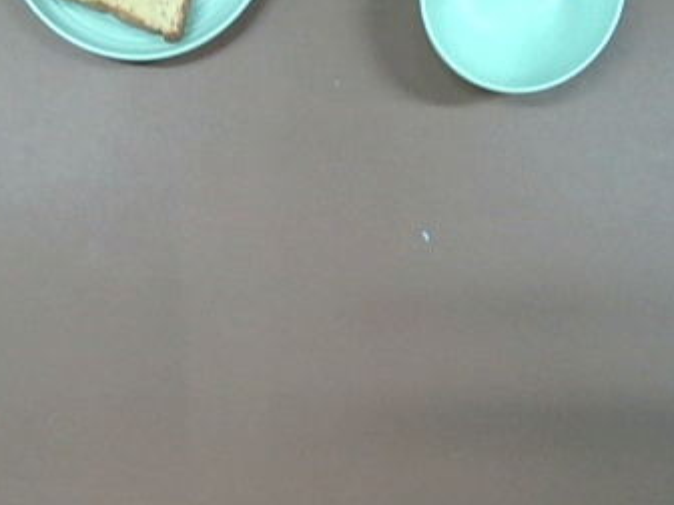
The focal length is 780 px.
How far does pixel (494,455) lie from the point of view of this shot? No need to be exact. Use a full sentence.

From the lens, pixel (494,455) is about 25 in away.

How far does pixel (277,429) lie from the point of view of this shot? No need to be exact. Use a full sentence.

From the lens, pixel (277,429) is about 24 in away.

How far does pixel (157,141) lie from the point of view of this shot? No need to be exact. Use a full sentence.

From the lens, pixel (157,141) is about 23 in away.

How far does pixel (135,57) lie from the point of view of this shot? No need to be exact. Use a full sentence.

From the lens, pixel (135,57) is about 22 in away.

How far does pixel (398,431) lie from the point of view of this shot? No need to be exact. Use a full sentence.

From the lens, pixel (398,431) is about 24 in away.

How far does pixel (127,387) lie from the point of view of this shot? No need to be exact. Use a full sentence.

From the lens, pixel (127,387) is about 24 in away.

